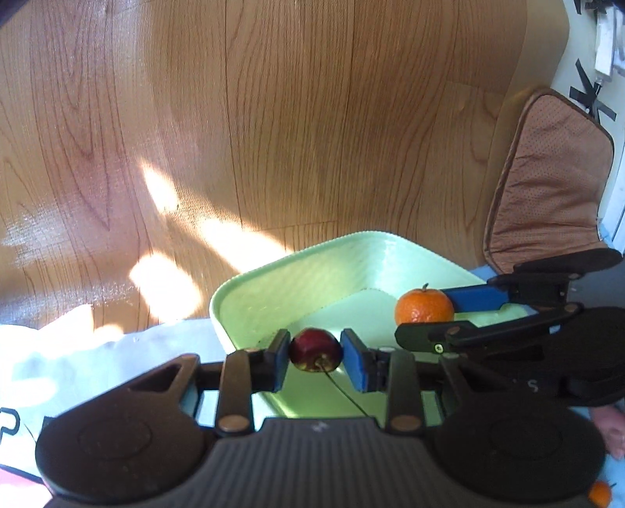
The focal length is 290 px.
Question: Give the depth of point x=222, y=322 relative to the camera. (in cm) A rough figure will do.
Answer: 17

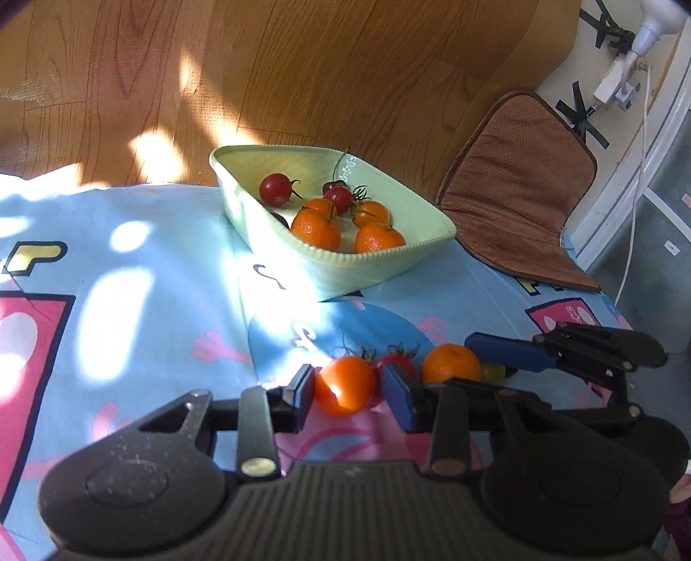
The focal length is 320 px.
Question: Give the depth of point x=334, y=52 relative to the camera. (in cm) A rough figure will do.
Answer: 25

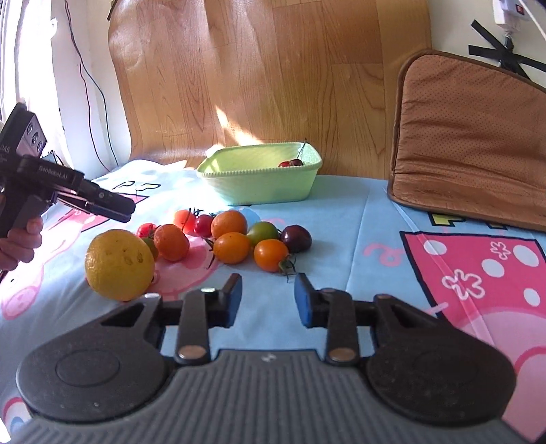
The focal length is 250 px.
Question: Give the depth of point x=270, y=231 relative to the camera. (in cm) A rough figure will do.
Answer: 24

